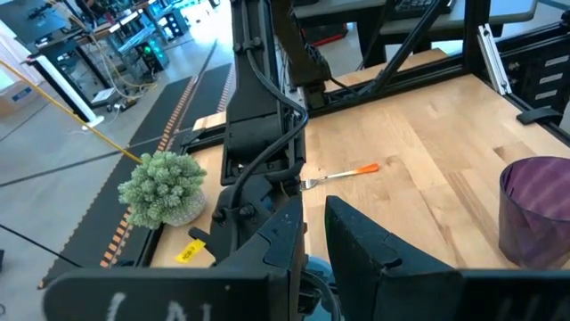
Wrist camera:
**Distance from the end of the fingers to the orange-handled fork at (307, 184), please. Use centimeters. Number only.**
43.8

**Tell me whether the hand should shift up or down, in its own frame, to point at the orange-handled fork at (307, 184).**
down

